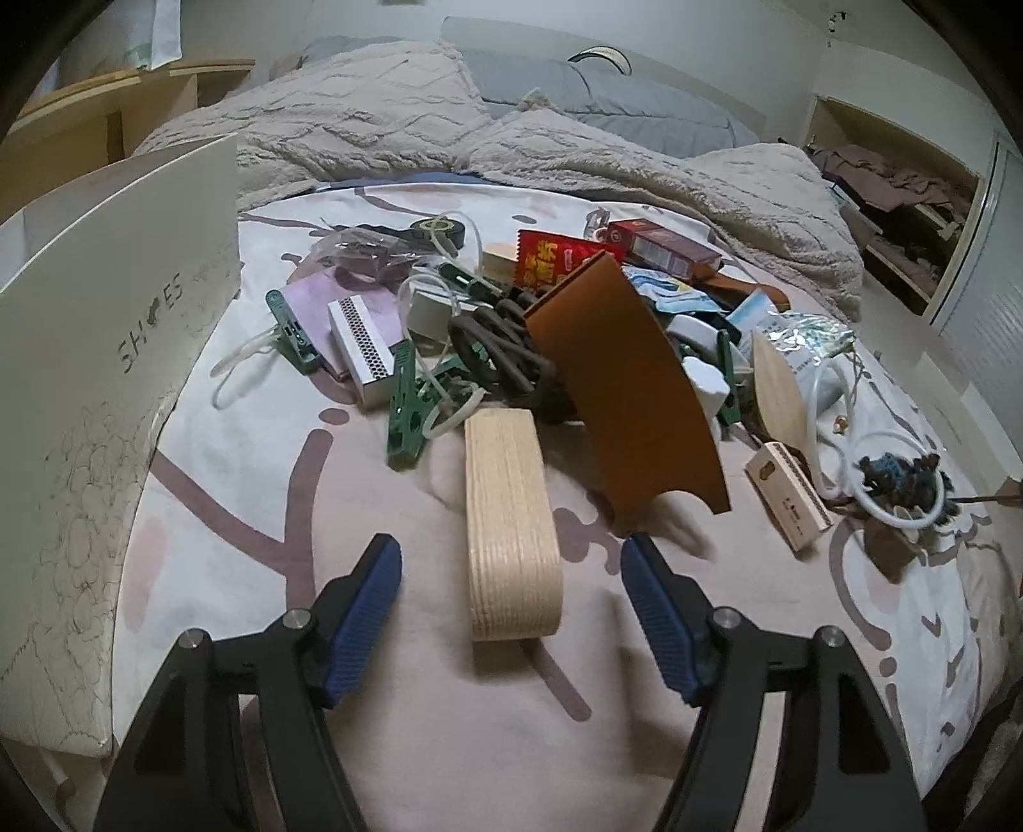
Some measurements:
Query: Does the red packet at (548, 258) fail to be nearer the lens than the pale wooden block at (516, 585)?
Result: Yes.
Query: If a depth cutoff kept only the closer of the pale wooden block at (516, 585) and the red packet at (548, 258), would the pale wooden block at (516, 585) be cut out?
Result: No.
